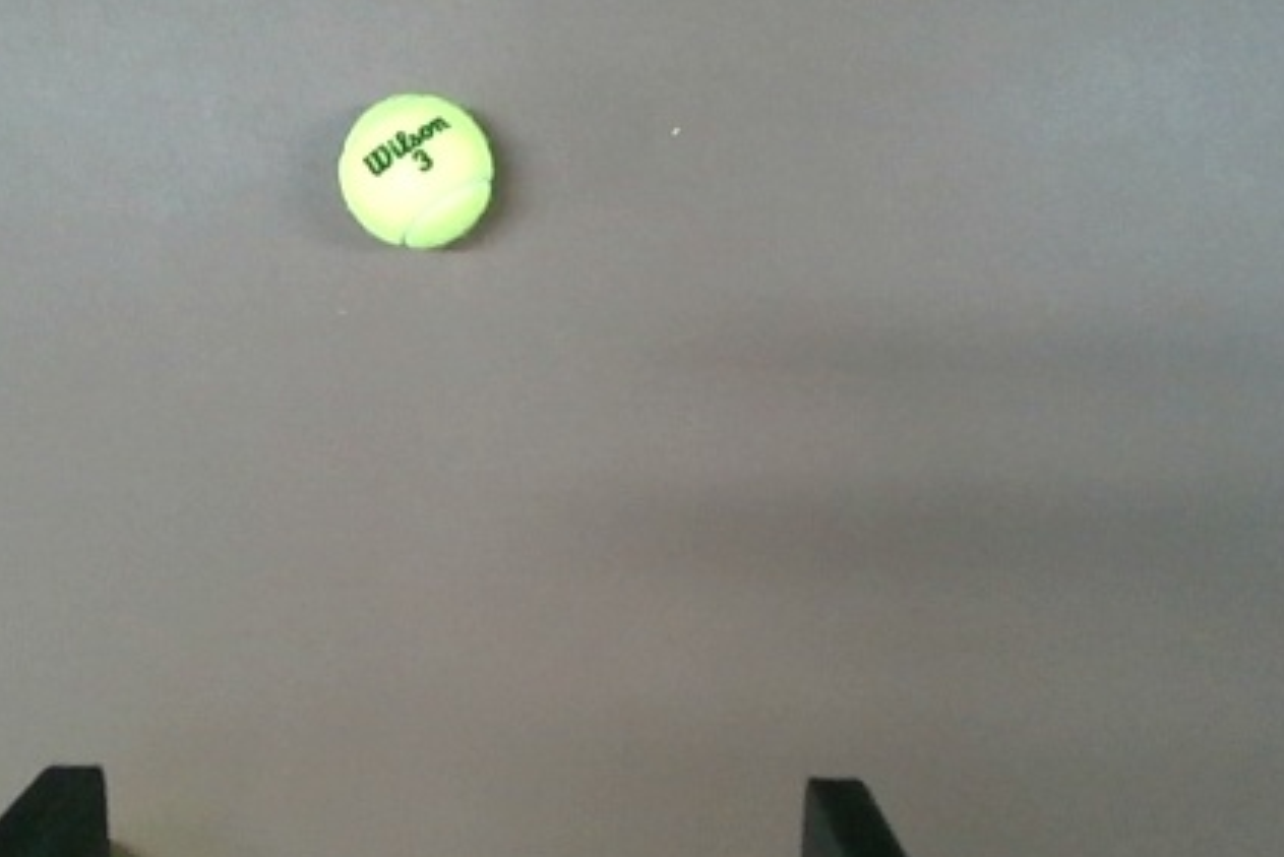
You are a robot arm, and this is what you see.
The breadth of the ball @ 416,163 is about 6.7 cm.
